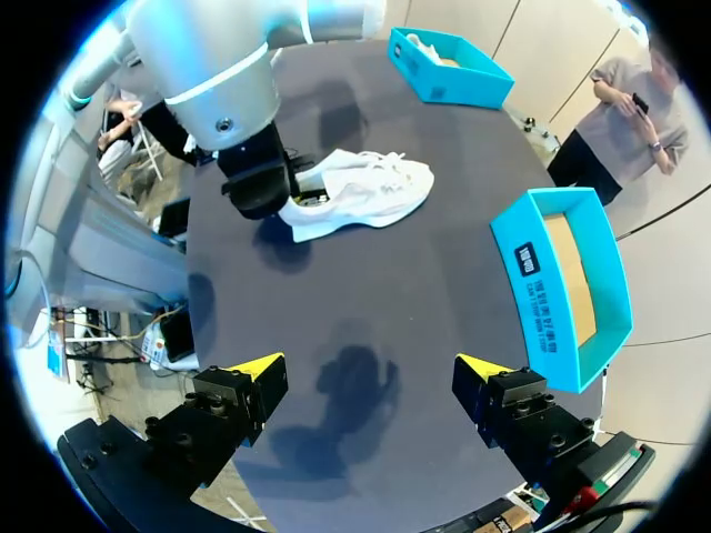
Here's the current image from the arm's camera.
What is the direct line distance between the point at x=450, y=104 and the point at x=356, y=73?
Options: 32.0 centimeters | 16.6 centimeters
32.0 centimeters
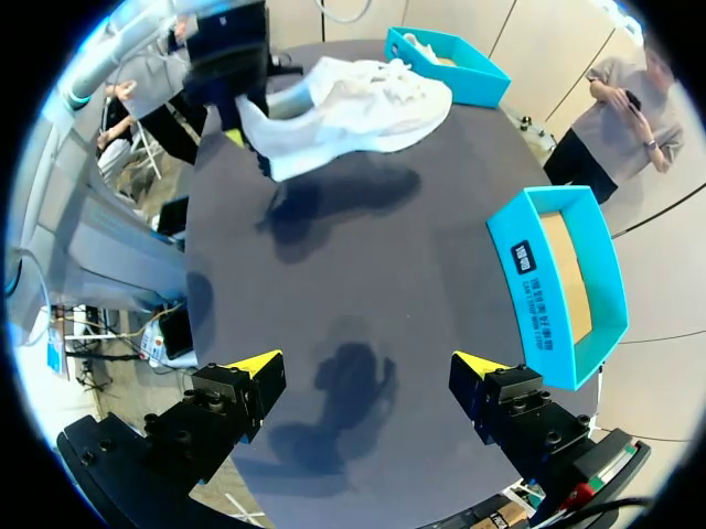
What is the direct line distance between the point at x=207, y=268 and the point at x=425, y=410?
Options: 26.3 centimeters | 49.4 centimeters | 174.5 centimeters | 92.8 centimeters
49.4 centimeters
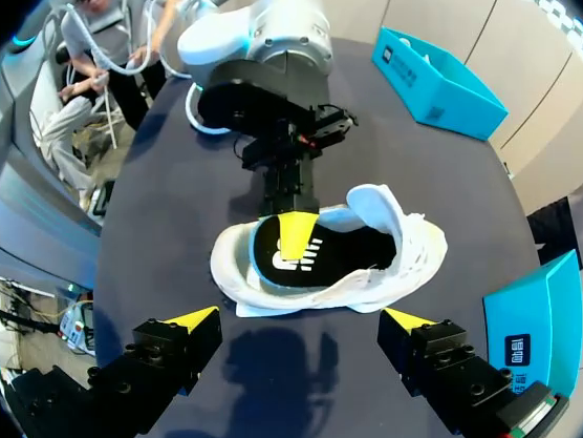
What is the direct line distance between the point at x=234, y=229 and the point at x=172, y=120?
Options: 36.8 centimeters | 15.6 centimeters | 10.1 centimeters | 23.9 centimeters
36.8 centimeters
